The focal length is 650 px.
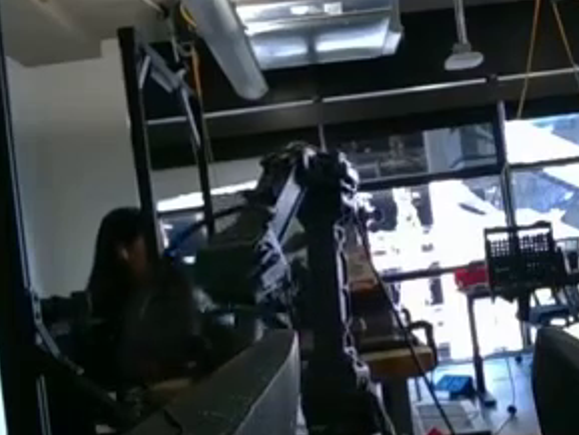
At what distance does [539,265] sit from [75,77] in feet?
10.63

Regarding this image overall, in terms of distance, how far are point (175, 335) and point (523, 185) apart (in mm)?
4448

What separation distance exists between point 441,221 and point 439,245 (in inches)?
6.80

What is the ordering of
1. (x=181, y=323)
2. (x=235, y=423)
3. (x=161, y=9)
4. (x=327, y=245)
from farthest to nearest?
(x=161, y=9)
(x=327, y=245)
(x=181, y=323)
(x=235, y=423)

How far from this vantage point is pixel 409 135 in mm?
4632

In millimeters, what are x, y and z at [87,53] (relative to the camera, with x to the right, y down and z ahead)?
(-1256, -1029, 4356)

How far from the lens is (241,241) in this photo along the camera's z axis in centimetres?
56.6

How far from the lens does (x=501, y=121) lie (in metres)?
4.58

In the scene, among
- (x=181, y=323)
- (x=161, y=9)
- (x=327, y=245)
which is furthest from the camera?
(x=161, y=9)

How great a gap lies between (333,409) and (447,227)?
155.76 inches

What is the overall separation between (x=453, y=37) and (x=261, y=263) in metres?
4.46

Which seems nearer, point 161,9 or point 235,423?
point 235,423

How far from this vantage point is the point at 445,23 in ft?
15.26

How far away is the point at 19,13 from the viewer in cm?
386.6

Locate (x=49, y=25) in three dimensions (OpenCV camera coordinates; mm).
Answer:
(-1367, -1102, 4011)

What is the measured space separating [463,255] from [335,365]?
3.95 metres

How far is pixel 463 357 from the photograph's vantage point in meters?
4.29

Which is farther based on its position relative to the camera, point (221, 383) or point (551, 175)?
point (551, 175)

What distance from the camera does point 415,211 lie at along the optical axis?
14.991 feet

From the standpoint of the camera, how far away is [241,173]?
472.5cm

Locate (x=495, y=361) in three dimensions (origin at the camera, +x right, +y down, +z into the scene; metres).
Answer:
(1.379, 0.962, 4.158)

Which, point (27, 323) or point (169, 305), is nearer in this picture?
point (169, 305)

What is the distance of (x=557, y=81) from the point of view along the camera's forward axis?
4.58 metres
